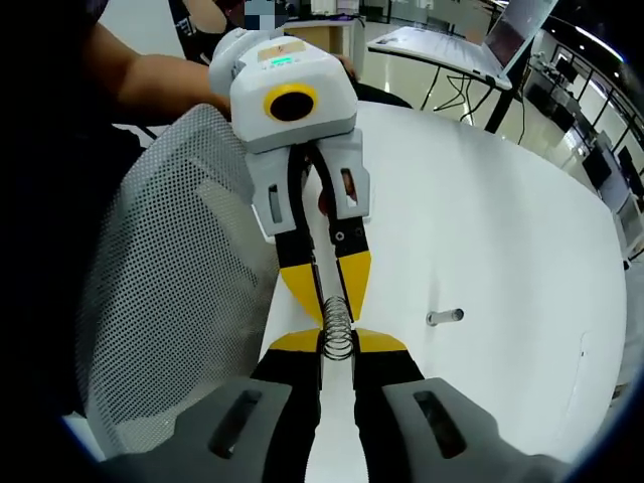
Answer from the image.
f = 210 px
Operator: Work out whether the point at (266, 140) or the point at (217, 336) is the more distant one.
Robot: point at (217, 336)
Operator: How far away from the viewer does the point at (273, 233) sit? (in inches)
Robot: 5.3
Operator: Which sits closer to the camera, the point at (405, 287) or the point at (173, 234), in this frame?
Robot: point at (173, 234)
